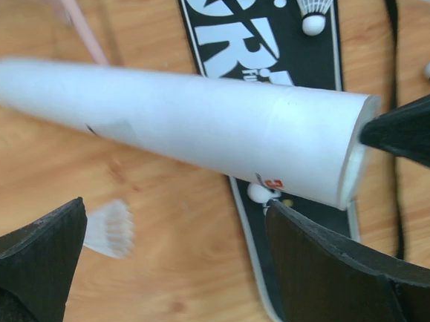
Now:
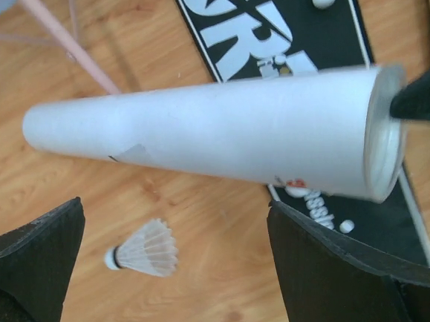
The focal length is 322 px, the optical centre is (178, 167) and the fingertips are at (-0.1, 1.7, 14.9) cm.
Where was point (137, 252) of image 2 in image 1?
[94, 231]
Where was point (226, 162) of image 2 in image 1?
[214, 151]
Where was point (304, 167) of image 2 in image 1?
[287, 170]
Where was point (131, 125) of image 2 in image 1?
[120, 100]
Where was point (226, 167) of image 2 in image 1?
[212, 156]
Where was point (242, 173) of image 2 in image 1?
[227, 165]
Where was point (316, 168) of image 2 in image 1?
[298, 172]
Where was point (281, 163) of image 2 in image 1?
[267, 162]
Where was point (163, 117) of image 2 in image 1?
[156, 98]
